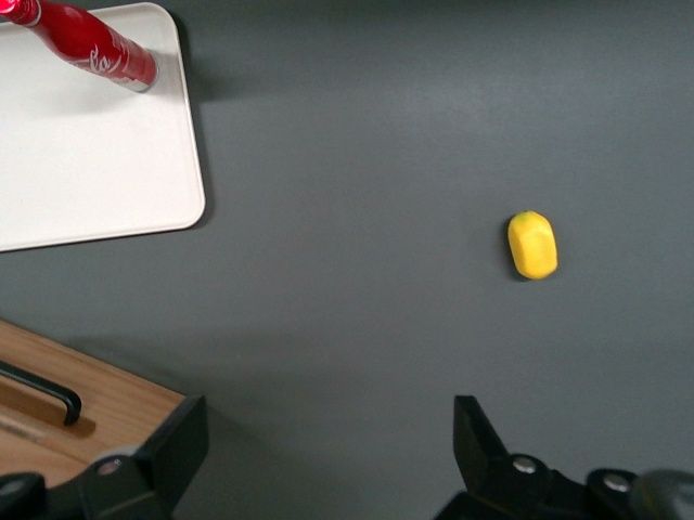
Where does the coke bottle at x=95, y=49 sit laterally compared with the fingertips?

left by 234 mm

